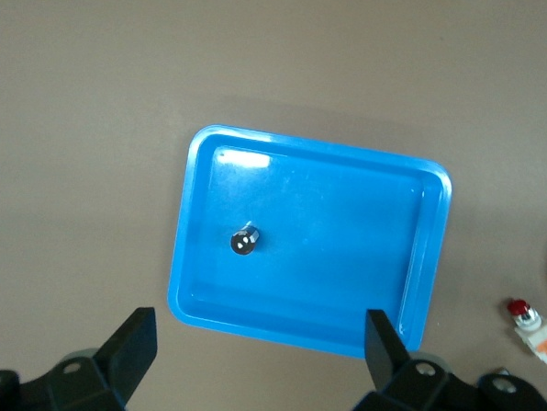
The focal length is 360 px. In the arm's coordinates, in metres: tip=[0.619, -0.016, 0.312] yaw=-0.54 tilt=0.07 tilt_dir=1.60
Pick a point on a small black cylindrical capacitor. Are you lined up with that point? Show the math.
Small black cylindrical capacitor: pixel (244, 240)
Going straight down, the gripper lands at: (285, 234)
Gap right in the image ~ -0.049 m
Gap up in the image ~ 0.000 m
Image right, in the arm's axes = (cos(yaw), sin(yaw)) = (cos(-0.54), sin(-0.54)) = (0.858, -0.514)
Image up, in the arm's axes = (-sin(yaw), cos(yaw)) = (0.514, 0.858)
Move = gap right * image right + gap up * image up = -0.049 * (0.858, -0.514) + 0.000 * (0.514, 0.858) = (-0.042, 0.025) m
New position = tip + move = (0.619, -0.016) + (-0.042, 0.025) = (0.577, 0.009) m
Length of the move = sqrt((-0.042)**2 + 0.025**2) = 0.049 m
Lined up (within 0.02 m)? 0.049 >= 0.02, so no
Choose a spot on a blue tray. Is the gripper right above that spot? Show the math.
Blue tray: pixel (348, 220)
Going straight down, the gripper lands at: (285, 234)
Gap right in the image ~ 0.084 m
Gap up in the image ~ 0.018 m
Image right, in the arm's axes = (cos(yaw), sin(yaw)) = (cos(-0.54), sin(-0.54)) = (0.858, -0.514)
Image up, in the arm's axes = (-sin(yaw), cos(yaw)) = (0.514, 0.858)
Move = gap right * image right + gap up * image up = 0.084 * (0.858, -0.514) + 0.018 * (0.514, 0.858) = (0.081, -0.028) m
New position = tip + move = (0.619, -0.016) + (0.081, -0.028) = (0.700, -0.044) m
Length of the move = sqrt(0.081**2 + (-0.028)**2) = 0.086 m
Lined up (within 0.02 m)? 0.086 >= 0.02, so no
